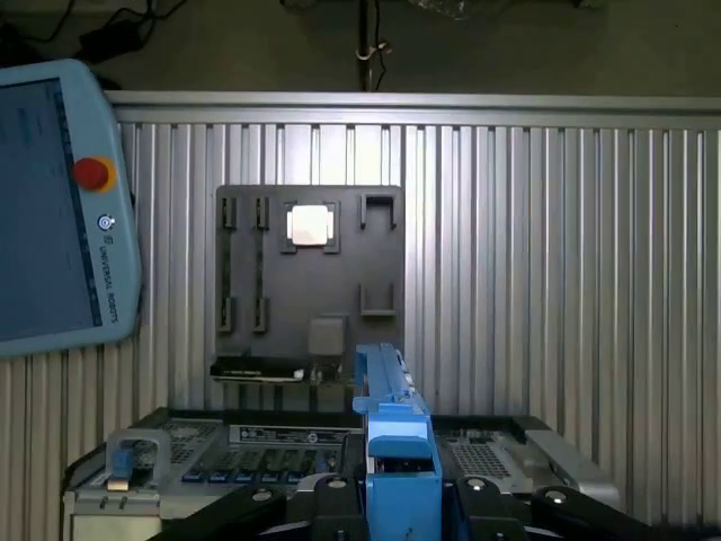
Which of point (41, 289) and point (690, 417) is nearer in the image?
point (41, 289)

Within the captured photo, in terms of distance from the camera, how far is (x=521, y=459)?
39.9 cm

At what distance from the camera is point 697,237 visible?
49.9cm

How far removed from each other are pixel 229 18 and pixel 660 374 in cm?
143.6

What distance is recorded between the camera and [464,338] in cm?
49.1

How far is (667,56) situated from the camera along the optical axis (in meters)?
1.33

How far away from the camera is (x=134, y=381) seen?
48.9 centimetres

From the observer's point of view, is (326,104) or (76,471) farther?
(326,104)

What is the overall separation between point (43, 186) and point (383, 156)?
36.1cm

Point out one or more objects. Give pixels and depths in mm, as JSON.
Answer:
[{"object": "dark grey tray", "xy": [259, 283], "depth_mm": 483}, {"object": "pale blue teach pendant", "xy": [55, 203], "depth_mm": 457}, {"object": "disk", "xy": [394, 445], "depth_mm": 107}, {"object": "square silver processor chip", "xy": [310, 225], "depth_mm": 475}]

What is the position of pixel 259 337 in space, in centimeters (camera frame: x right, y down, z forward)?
(-10.9, 6.7, 48.2)

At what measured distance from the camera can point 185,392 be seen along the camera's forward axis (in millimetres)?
487

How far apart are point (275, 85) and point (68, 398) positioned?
1.10 meters

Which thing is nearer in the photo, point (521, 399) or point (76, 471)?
point (76, 471)

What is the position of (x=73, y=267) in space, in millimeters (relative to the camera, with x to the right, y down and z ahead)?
(-298, -8, 459)

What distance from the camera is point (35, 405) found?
1.600 ft

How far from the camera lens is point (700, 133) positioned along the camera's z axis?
1.653ft

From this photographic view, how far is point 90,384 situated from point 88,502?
7.83 inches
